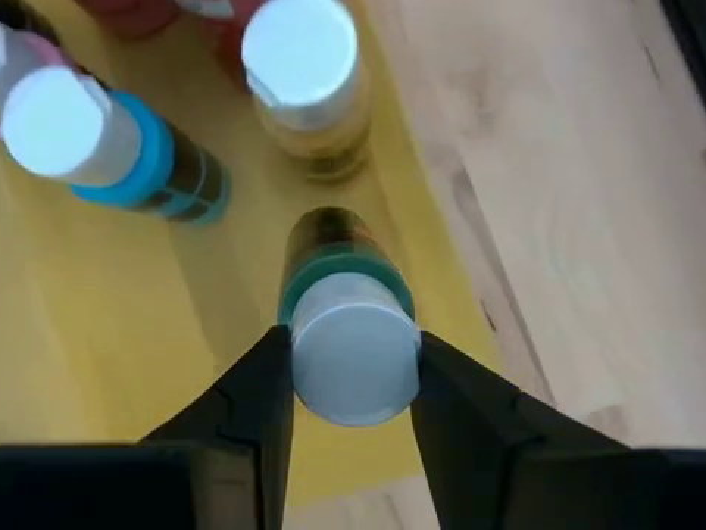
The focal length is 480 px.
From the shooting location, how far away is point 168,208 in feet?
0.541

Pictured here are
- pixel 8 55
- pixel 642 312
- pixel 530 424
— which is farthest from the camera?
pixel 642 312

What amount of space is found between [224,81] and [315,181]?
62mm

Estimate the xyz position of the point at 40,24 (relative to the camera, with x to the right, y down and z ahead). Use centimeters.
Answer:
(-13.5, -10.4, 19.5)

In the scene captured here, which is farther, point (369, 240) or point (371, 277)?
point (369, 240)

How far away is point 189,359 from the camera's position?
209mm

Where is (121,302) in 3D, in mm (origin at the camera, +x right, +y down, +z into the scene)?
(-106, 17, 211)

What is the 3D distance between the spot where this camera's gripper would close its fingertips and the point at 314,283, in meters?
0.021

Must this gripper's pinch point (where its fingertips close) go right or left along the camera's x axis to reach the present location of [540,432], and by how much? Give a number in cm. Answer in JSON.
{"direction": "right", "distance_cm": 2.4}

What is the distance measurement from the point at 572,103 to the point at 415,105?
0.210ft

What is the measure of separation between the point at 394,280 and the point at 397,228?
91mm

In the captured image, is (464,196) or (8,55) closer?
(8,55)

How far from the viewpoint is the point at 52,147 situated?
0.112 m

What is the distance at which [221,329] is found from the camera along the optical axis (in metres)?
0.209

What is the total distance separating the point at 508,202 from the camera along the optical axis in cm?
20.7

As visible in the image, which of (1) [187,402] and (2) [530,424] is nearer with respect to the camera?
(2) [530,424]

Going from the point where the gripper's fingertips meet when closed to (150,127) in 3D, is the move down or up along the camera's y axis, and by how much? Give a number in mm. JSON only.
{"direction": "up", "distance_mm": 60}

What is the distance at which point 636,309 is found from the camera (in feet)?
0.673

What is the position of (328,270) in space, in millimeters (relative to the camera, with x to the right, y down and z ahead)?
(-6, 1, 121)

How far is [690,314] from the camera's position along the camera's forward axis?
0.205m

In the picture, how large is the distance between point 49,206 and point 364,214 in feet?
0.483

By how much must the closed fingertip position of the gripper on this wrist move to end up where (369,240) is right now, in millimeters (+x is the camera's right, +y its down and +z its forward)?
(5, -27, 43)

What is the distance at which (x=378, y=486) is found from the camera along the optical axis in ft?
0.677

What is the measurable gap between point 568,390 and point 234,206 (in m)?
0.161

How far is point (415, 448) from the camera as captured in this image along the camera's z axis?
20.6 cm

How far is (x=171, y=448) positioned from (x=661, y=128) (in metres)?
0.231

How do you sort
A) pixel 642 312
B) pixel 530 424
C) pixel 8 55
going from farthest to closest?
pixel 642 312 > pixel 8 55 > pixel 530 424
